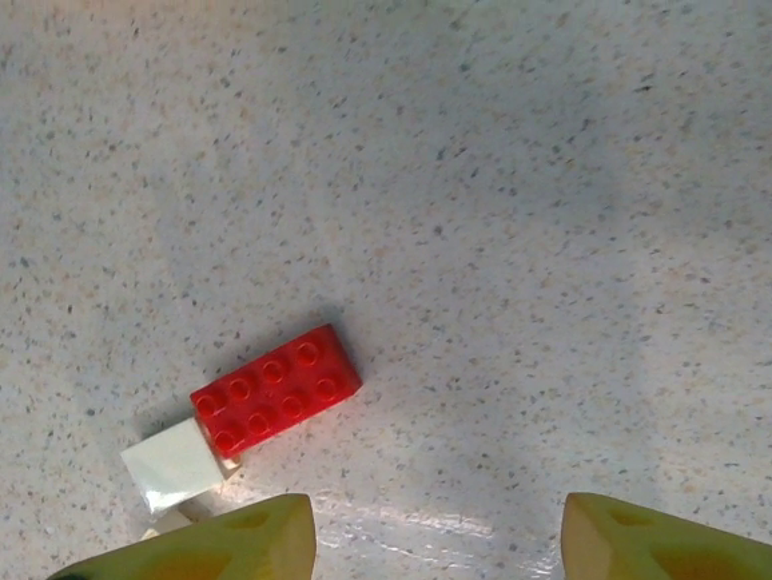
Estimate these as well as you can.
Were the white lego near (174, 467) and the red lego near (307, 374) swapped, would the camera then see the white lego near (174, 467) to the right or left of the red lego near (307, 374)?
Right.
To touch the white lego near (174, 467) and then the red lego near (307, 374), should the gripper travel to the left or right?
Right.
